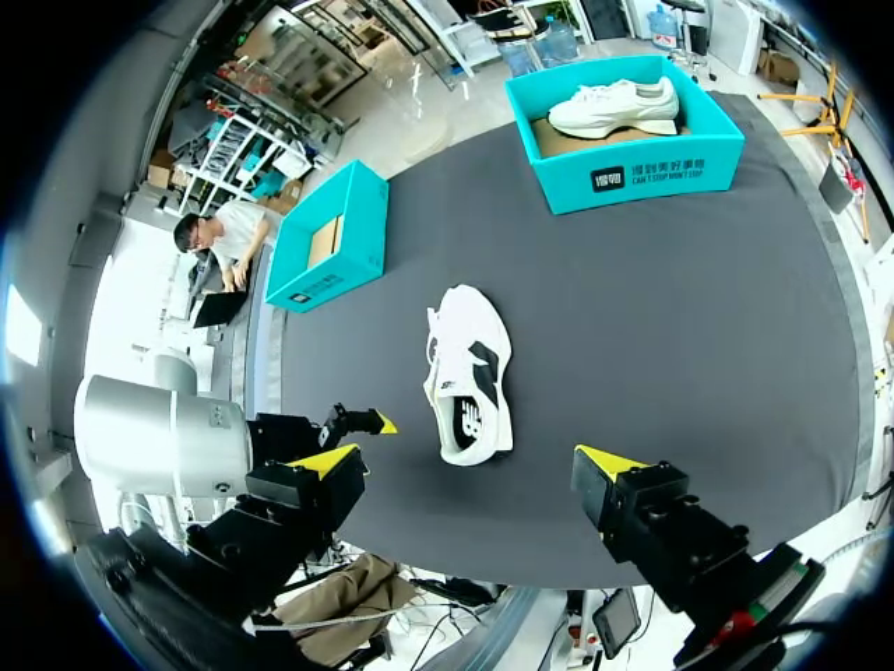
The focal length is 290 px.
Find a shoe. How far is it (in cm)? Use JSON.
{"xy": [468, 369], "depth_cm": 41.5}
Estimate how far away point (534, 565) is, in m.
0.39
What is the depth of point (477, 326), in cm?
45.9
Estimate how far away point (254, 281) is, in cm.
114.8
